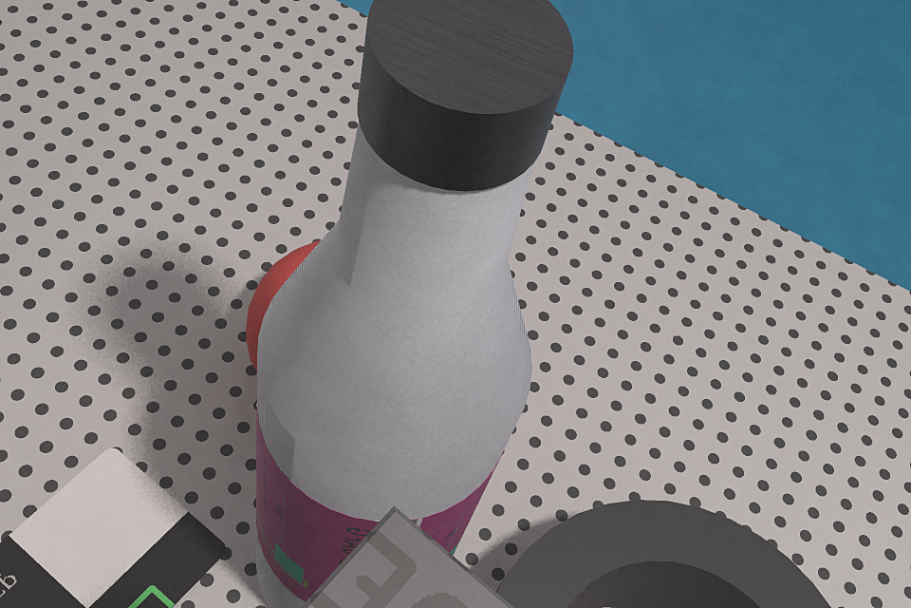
<question>Check which of the surface at <415, 161> and the bottle seen at <407, 293> is farther from the camera.</question>
<answer>bottle seen at <407, 293></answer>
<question>How far does the surface at <110, 21> lie from the point of view of this shot in cm? Leave out the unit.</question>
<answer>45.0</answer>
<question>Is the surface at <477, 45> or the surface at <124, 507> the nearer one?</question>
<answer>surface at <477, 45></answer>
<question>Is the surface at <604, 580> less than 20 cm away from where the picture was taken? Yes or no?</question>
<answer>No</answer>
<question>What's the spatial distance between the bottle seen at <407, 293> and the surface at <604, 580> in cm? Leave out the unit.</question>
<answer>16.8</answer>
<question>is the surface at <321, 596> nearer to camera compared to the surface at <247, 530>
Yes or no?</question>
<answer>Yes</answer>
